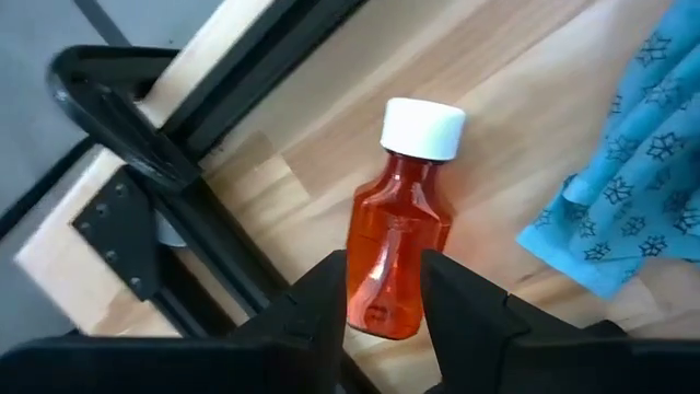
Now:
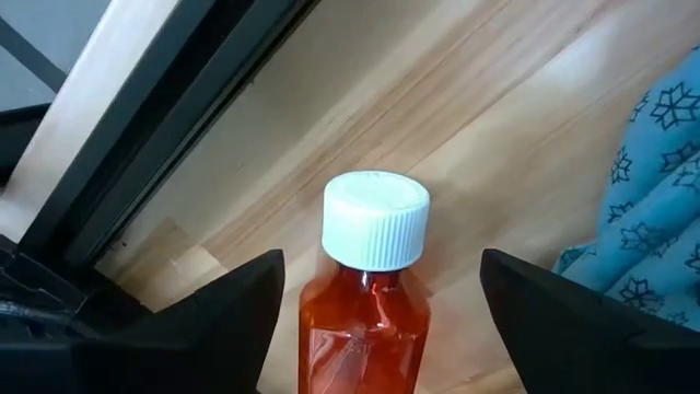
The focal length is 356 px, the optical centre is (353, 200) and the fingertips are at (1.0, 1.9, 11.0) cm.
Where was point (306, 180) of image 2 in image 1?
[373, 104]
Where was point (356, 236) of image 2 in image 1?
[409, 129]
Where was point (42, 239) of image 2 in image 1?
[175, 126]
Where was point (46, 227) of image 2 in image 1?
[178, 120]
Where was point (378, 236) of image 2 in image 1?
[426, 130]
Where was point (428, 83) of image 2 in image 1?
[471, 35]
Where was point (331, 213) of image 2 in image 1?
[393, 112]
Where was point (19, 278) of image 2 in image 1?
[156, 152]
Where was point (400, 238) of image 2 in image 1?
[441, 133]
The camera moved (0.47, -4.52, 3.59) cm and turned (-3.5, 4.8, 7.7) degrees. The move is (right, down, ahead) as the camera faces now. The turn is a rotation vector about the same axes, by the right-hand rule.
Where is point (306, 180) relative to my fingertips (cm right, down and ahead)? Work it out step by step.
In image 1: (373, 104)
Lens distortion: small
Without the rotation = (373, 104) rotated by (3.5, -4.8, -7.7) degrees = (329, 80)
Disparity in y = 80 - 180 = -100 px
Pixels from centre = 80 - 200 = -120 px
Depth = (focal length · move down - pixels from centre · move ahead) / disparity = (356 · (-4.52) - (-120) · 3.59) / (-100) = (-1609.12 - (-430.8)) / (-100) = -1178.32 / (-100) = 11.8 cm
Right of the camera = (x - centre x) · depth / focal length = (306 - 353) · 11.8 / 356 = -1.6 cm
Down from the camera = (y - centre y) · depth / focal length = (180 - 200) · 11.8 / 356 = -0.7 cm
From the fingertips = (right, down, depth) - fingertips = (-1.6, -0.7, 11.8) - (1.0, 1.9, 11.0) = (-2.6, -2.6, 0.8) cm
Is that point where the fingertips would close? no
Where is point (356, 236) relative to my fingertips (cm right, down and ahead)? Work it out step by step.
In image 1: (409, 129)
Lens distortion: small
Without the rotation = (409, 129) rotated by (3.5, -4.8, -7.7) degrees = (368, 102)
Disparity in y = 102 - 236 = -134 px
Pixels from centre = 102 - 200 = -98 px
Depth = (focal length · move down - pixels from centre · move ahead) / disparity = (356 · (-4.52) - (-98) · 3.59) / (-134) = (-1609.12 - (-351.82)) / (-134) = -1257.3 / (-134) = 9.4 cm
Right of the camera = (x - centre x) · depth / focal length = (356 - 353) · 9.4 / 356 = 0.1 cm
Down from the camera = (y - centre y) · depth / focal length = (236 - 200) · 9.4 / 356 = 1.0 cm
From the fingertips = (right, down, depth) - fingertips = (0.1, 1.0, 9.4) - (1.0, 1.9, 11.0) = (-0.9, -0.9, -1.6) cm
Is that point where the fingertips would close? maybe
